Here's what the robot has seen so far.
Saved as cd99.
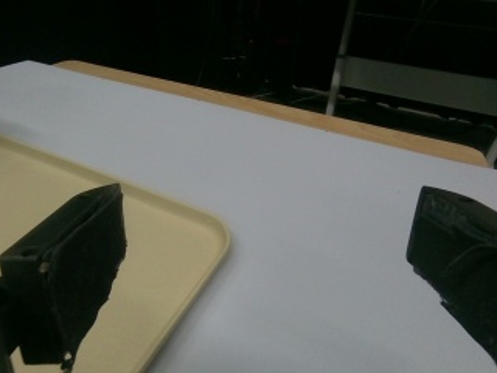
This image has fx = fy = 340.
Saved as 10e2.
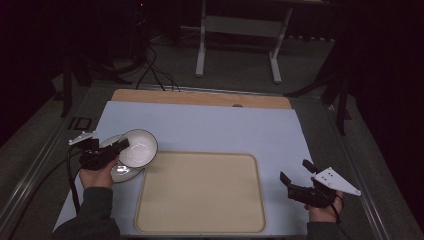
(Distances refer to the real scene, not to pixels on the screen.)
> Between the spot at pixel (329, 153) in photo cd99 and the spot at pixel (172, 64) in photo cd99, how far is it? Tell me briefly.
They're about 1.446 meters apart.
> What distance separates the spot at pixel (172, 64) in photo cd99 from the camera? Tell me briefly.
1.654 meters.
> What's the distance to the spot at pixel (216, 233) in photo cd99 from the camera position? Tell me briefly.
0.281 meters.
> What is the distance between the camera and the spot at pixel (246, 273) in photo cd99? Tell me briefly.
0.257 meters, roughly.
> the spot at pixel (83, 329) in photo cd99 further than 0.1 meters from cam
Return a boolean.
False
